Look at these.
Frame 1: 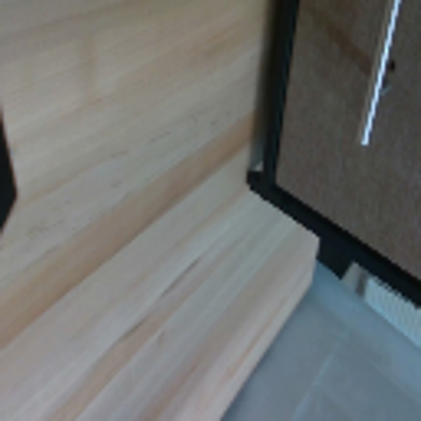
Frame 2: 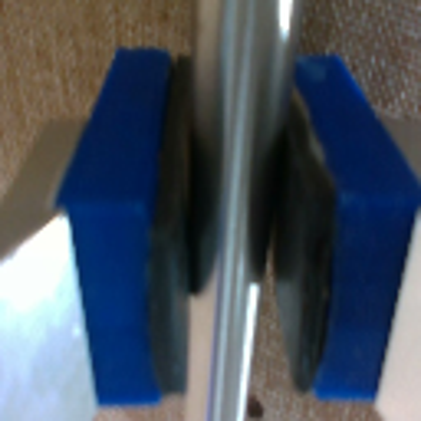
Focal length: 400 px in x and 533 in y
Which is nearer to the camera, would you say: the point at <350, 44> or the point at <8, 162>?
the point at <350, 44>

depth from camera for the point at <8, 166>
about 31 cm

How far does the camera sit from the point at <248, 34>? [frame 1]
about 41 cm

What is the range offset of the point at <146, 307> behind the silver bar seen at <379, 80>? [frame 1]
about 7 cm

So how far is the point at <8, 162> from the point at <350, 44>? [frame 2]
about 25 cm

